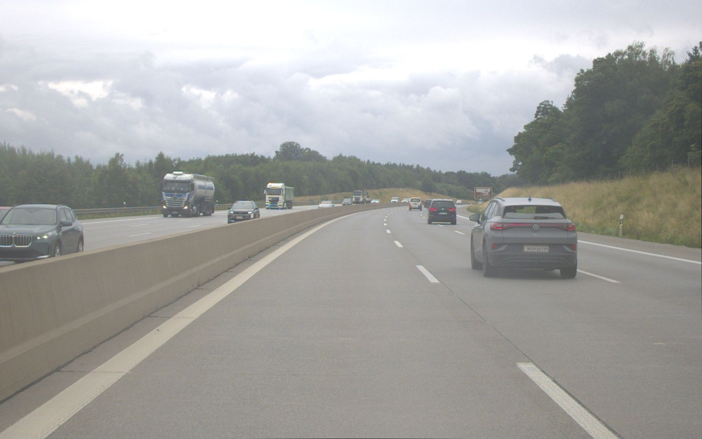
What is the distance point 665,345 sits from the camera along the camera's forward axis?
44.5 feet

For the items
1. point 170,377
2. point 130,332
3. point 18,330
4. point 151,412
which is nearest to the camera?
point 151,412

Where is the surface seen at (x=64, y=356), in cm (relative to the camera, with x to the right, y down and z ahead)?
(-246, 122, 1084)

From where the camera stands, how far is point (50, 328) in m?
10.7

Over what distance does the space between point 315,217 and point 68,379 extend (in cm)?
5396

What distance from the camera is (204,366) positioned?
37.7 ft

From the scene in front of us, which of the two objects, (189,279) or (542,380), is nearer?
(542,380)

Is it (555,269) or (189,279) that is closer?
(189,279)

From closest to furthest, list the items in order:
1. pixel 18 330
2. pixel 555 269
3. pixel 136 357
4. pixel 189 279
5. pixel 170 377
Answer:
pixel 18 330 < pixel 170 377 < pixel 136 357 < pixel 189 279 < pixel 555 269

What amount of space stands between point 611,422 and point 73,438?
12.2 ft

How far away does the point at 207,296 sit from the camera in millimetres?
19165

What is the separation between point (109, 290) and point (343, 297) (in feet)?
21.5

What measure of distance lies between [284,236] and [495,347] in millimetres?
28629

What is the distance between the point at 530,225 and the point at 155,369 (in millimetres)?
12809

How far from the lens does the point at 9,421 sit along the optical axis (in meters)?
8.48

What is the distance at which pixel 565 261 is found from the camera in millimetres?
22676

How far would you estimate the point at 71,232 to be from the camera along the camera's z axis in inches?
1282

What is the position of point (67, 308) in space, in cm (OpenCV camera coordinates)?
(-257, 85, 1146)

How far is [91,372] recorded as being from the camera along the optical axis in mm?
10759

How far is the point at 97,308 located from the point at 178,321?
8.53 feet

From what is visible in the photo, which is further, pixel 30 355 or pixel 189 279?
pixel 189 279

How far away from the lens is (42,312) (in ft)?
34.5

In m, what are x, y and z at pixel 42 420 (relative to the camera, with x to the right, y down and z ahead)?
(-2.09, 1.39, 8.55)
